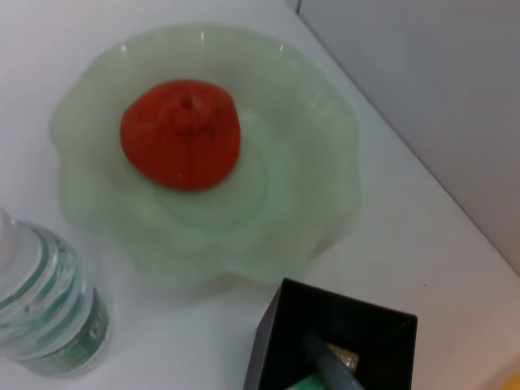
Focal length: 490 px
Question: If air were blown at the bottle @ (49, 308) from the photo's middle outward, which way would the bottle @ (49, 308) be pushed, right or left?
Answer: left

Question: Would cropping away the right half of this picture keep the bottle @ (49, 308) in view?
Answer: yes

